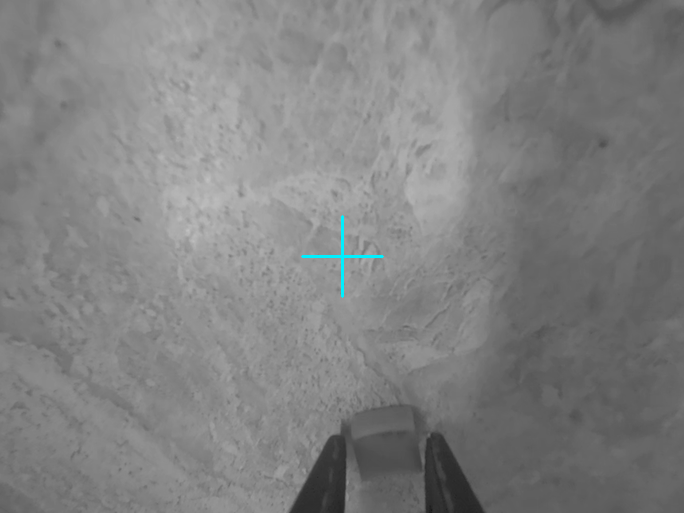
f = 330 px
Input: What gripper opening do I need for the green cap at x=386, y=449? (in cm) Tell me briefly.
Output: Measured across, the green cap at x=386, y=449 comes to 1.8 centimeters.
